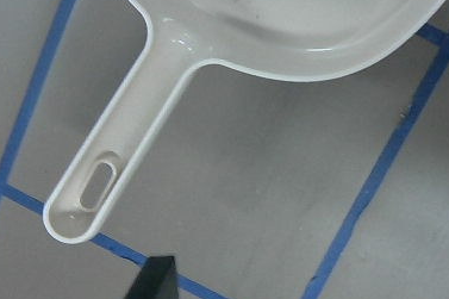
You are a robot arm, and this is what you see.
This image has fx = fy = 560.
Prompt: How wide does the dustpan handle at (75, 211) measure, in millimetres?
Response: approx. 30 mm

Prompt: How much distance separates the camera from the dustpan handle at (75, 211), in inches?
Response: approx. 12.1 in

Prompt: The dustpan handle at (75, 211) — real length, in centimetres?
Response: approx. 13.0 cm

